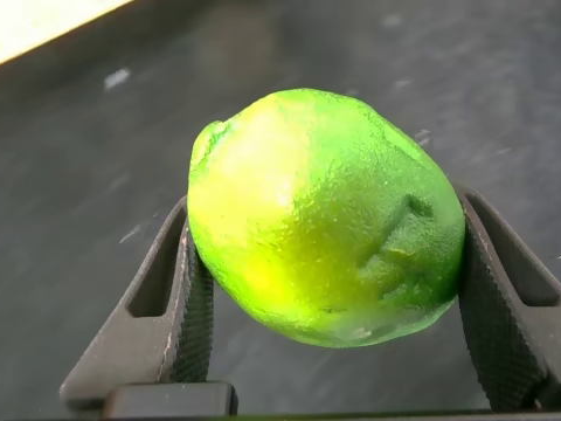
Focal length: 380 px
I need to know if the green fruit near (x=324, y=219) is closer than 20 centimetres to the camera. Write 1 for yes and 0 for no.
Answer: 1
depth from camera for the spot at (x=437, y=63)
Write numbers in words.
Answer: twenty-three centimetres
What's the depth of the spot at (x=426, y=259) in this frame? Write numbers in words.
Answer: eight centimetres
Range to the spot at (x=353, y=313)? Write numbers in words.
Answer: eight centimetres
